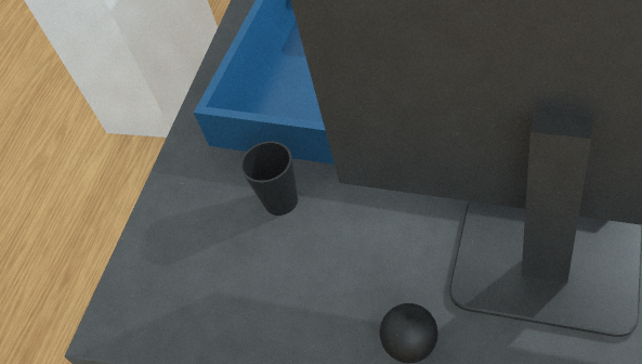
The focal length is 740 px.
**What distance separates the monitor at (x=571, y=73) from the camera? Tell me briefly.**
Seen from the camera, the monitor at (x=571, y=73) lies at a depth of 25.0 inches.

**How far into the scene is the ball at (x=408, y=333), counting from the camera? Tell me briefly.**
The camera sees the ball at (x=408, y=333) at a depth of 31.9 inches.

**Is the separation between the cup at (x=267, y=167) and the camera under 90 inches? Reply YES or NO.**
YES

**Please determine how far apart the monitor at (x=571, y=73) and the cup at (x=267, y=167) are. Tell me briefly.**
Measured point to point, the monitor at (x=571, y=73) and the cup at (x=267, y=167) are 19.0 inches apart.

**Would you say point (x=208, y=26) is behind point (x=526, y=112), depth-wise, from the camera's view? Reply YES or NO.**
YES

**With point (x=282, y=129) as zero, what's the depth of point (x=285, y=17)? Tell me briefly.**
The difference in camera distance, point (x=285, y=17) minus point (x=282, y=129), is 9.3 inches.

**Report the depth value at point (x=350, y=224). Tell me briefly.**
The z-distance from the camera to point (x=350, y=224) is 38.9 inches.

